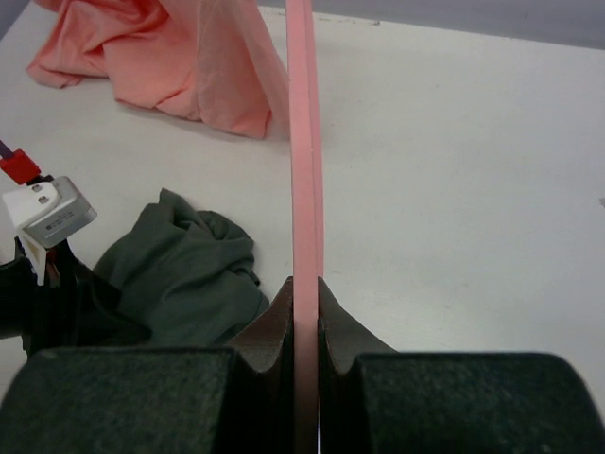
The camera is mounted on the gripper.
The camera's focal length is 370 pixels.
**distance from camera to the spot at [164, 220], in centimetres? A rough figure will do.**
Close to 43 centimetres.

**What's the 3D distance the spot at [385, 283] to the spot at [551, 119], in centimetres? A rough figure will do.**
I get 33 centimetres.

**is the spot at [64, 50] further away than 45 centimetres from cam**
yes

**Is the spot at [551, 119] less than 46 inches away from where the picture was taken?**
yes

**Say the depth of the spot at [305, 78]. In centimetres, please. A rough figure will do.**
The depth is 11 centimetres.

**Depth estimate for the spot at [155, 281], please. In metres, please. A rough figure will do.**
0.39 metres, roughly.

